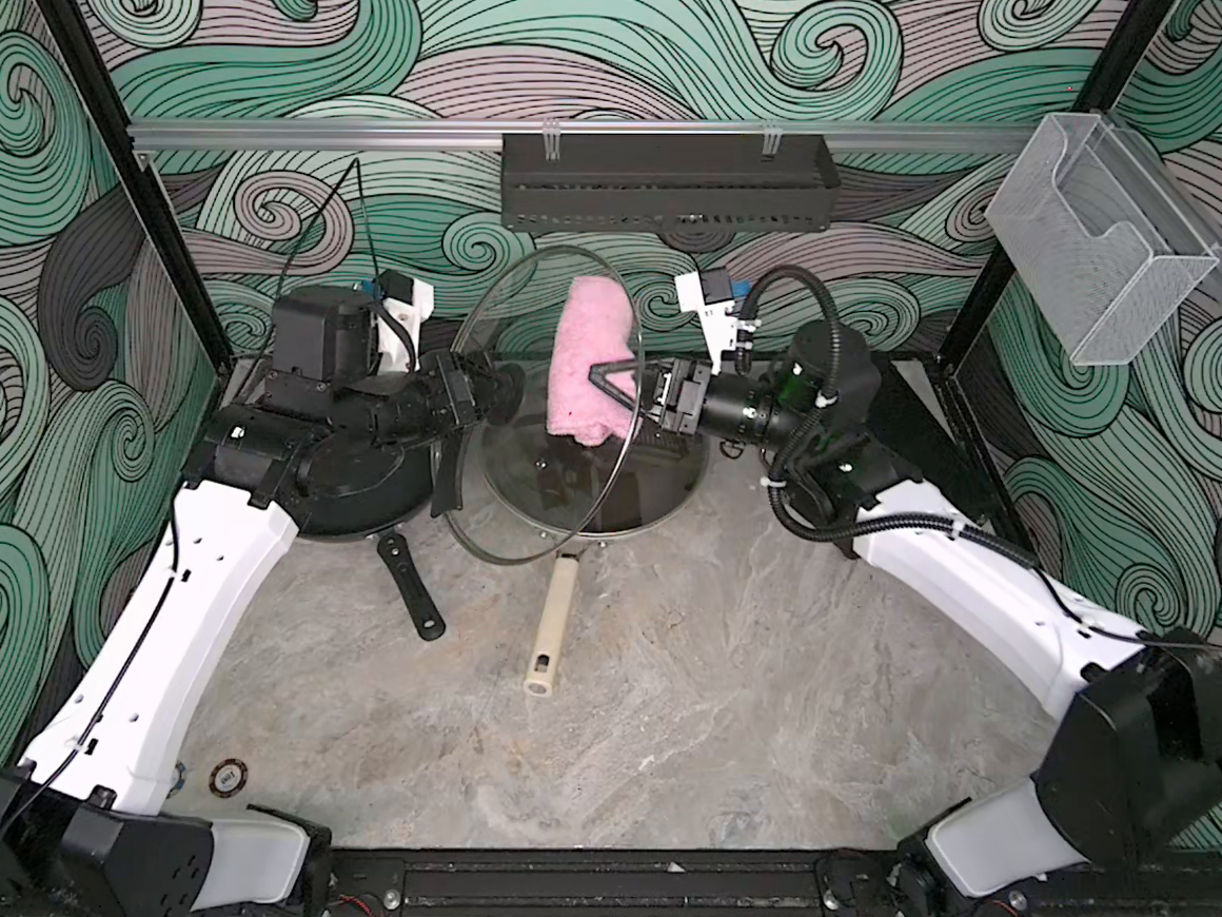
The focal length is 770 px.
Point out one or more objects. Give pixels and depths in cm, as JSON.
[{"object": "red poker chip", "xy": [228, 777], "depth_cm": 82.6}, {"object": "black base rail", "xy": [844, 894], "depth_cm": 73.8}]
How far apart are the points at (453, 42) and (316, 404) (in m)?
0.580
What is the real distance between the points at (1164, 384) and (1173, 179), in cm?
22.1
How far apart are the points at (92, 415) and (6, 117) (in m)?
0.343
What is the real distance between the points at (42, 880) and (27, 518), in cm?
52.5
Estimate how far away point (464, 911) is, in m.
0.757
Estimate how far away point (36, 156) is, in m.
0.839
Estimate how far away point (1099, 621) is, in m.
0.463
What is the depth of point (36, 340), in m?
0.837
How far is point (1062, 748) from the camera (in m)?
0.451
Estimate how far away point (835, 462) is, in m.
0.608
